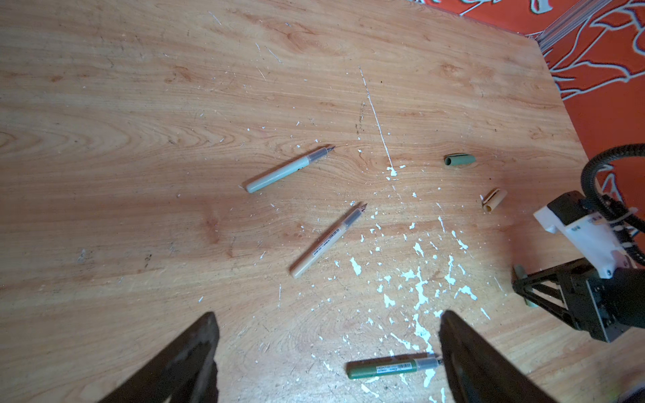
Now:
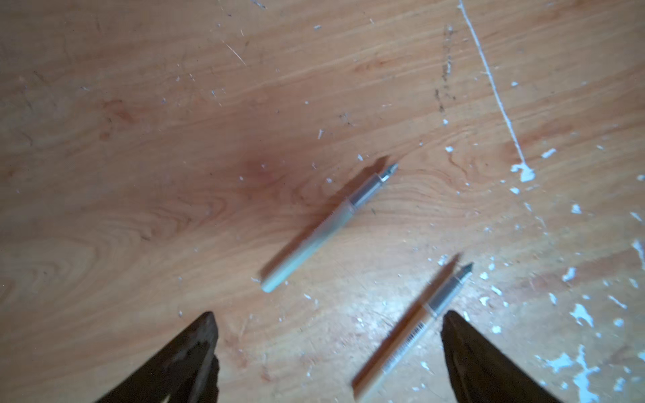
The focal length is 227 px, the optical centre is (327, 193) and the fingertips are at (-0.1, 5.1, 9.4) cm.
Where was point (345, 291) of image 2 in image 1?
[296, 207]
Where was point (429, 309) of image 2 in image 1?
[344, 223]
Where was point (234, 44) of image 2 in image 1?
[262, 70]
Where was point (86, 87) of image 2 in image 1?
[167, 55]
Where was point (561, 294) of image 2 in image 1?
[409, 235]
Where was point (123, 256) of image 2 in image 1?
[149, 148]
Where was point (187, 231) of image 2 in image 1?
[203, 146]
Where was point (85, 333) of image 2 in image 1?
[89, 192]
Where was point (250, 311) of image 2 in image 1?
[231, 206]
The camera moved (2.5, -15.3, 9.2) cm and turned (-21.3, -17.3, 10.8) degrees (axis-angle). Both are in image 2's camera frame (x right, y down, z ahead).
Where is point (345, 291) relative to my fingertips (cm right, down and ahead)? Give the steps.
Same point in image 1: (296, 207)
Lens distortion: small
With the camera's turn undone = (296, 207) rotated by (21.3, 17.3, -10.8) degrees = (361, 119)
Shift in y = 119 - 291 = -172 px
Pixels from centre = 119 - 193 = -74 px
Depth = (focal length * move down - pixels from centre * move ahead) / shift = (227 * (-15.3) - (-74) * 9.2) / (-172) = (-3473.1 - (-680.8)) / (-172) = -2792.3 / (-172) = 16.2 cm
Right of the camera: about 1.2 cm
Down from the camera: about 6.6 cm
From the fingertips = (right, down, depth) - fingertips = (1.2, 6.6, 16.2) - (-0.1, 5.1, 9.4) = (1.3, 1.5, 6.8) cm
Between the fingers? no
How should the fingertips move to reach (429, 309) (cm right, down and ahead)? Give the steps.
Same point in image 1: (344, 223)
Lens distortion: small
With the camera's turn undone = (344, 223) rotated by (21.3, 17.3, -10.8) degrees = (416, 125)
Shift in y = 125 - 309 = -184 px
Pixels from centre = 125 - 193 = -68 px
Depth = (focal length * move down - pixels from centre * move ahead) / shift = (227 * (-15.3) - (-68) * 9.2) / (-184) = (-3473.1 - (-625.6)) / (-184) = -2847.5 / (-184) = 15.5 cm
Right of the camera: about 6.9 cm
Down from the camera: about 7.4 cm
From the fingertips = (right, down, depth) - fingertips = (6.9, 7.4, 15.5) - (-0.1, 5.1, 9.4) = (7.0, 2.3, 6.1) cm
Between the fingers? no
